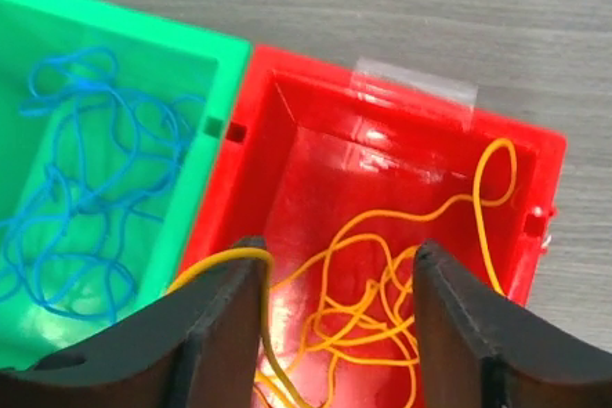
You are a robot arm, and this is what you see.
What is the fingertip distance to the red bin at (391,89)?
Approximately 0.086 metres.
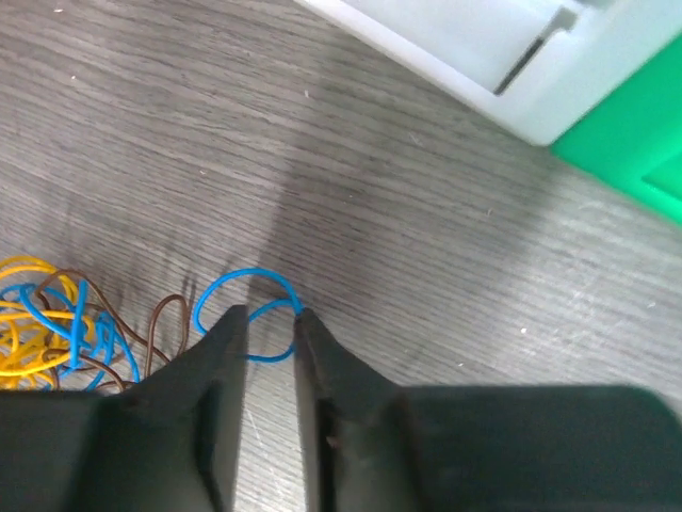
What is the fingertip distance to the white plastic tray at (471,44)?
Approximately 0.094 metres.
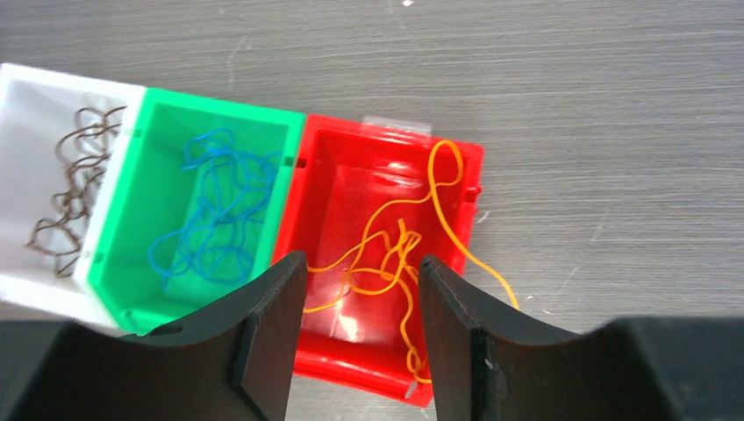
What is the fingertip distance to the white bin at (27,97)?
Approximately 0.320 metres.
